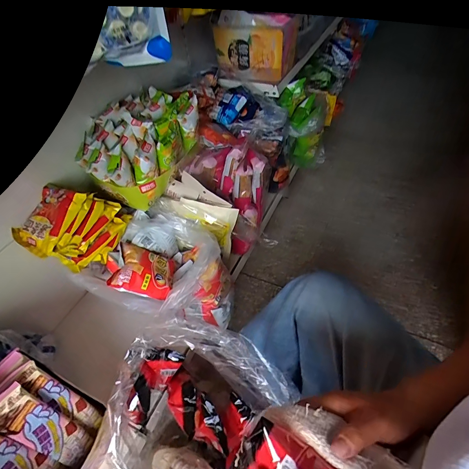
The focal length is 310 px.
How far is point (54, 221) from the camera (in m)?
0.619
